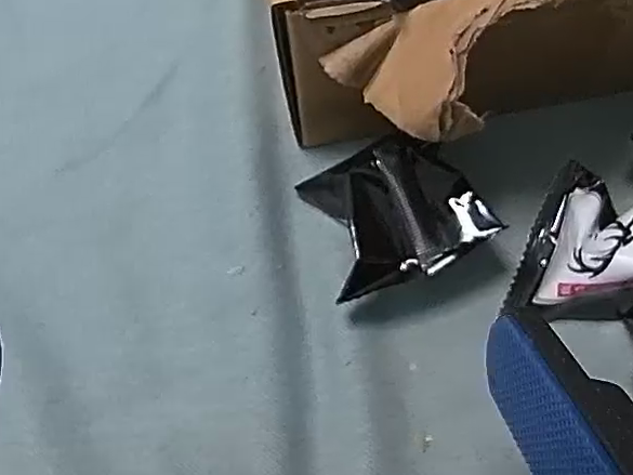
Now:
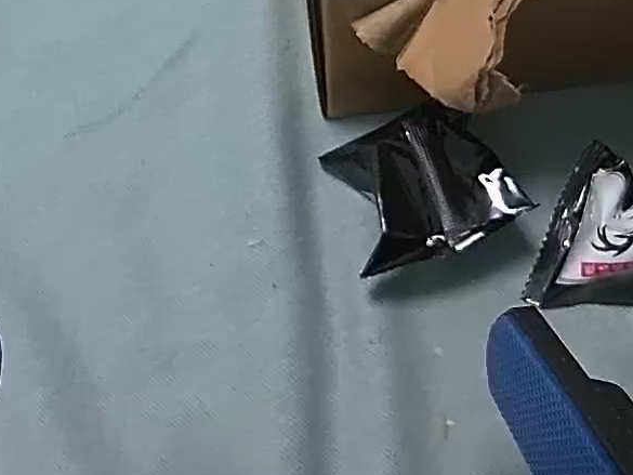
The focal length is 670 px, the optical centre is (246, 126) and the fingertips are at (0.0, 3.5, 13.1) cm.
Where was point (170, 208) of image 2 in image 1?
[153, 235]
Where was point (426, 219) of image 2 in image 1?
[399, 243]
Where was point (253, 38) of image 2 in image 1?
[230, 63]
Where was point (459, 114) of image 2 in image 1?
[426, 143]
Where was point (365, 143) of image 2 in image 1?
[338, 172]
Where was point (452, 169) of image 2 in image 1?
[424, 194]
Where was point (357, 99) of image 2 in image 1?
[331, 126]
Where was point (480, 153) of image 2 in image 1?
[451, 177]
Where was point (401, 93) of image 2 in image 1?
[372, 122]
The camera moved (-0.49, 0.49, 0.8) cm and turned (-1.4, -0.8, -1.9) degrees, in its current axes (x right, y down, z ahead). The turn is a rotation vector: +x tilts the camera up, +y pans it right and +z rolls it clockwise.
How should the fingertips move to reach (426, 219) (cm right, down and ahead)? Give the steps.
Same point in image 1: (399, 243)
Lens distortion: too large to triangulate
Depth by eye ≈ 19.1 cm
Right of the camera ≈ 5.3 cm
Down from the camera ≈ 2.7 cm
From the fingertips = (right, down, depth) − fingertips = (5.3, 2.7, 19.1) − (0.0, 3.5, 13.1) = (5.3, -0.8, 6.0) cm
If I closed now, would that point be between the fingertips? no
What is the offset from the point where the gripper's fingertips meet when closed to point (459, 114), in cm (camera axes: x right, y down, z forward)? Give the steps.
Same point in image 1: (426, 143)
Lens distortion: too large to triangulate
Depth by eye ≈ 21.1 cm
Right of the camera ≈ 7.0 cm
Down from the camera ≈ -0.4 cm
From the fingertips = (right, down, depth) − fingertips = (7.0, -0.4, 21.1) − (0.0, 3.5, 13.1) = (7.0, -3.9, 8.0) cm
If I closed now, would that point be between the fingertips? no
